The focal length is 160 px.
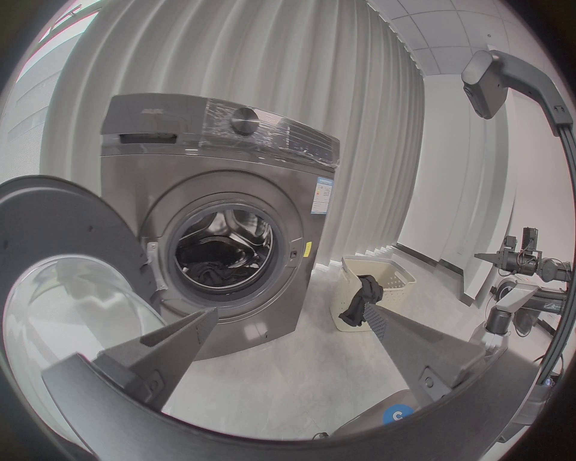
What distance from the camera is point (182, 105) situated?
0.208 m

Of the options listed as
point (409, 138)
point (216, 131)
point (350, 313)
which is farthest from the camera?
point (409, 138)

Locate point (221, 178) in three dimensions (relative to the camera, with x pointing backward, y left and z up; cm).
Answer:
(-30.5, 13.8, 10.9)

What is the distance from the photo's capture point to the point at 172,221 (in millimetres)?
285

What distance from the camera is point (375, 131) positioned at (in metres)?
1.050

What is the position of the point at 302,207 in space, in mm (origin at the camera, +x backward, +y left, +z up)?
(-432, -41, 62)

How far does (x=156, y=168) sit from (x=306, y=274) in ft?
1.741

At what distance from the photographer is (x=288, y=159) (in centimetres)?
35.4

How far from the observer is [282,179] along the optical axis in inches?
14.59

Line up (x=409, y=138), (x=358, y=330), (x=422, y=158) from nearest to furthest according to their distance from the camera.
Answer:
(x=358, y=330) → (x=409, y=138) → (x=422, y=158)

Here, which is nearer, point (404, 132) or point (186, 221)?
point (186, 221)

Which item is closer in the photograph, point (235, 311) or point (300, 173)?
point (300, 173)

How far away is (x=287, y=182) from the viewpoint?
1.247 feet

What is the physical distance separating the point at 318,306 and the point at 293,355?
36.5cm

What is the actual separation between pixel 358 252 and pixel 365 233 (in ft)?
0.753

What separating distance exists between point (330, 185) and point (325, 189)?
23 mm

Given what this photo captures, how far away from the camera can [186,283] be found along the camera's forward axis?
371 mm

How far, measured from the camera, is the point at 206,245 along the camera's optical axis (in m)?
0.618

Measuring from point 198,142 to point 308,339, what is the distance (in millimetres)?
851

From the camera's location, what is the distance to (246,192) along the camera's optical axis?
349 mm

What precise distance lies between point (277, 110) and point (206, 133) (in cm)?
63.0

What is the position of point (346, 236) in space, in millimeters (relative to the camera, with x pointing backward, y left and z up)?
(-1346, -534, -61)

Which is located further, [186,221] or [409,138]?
[409,138]
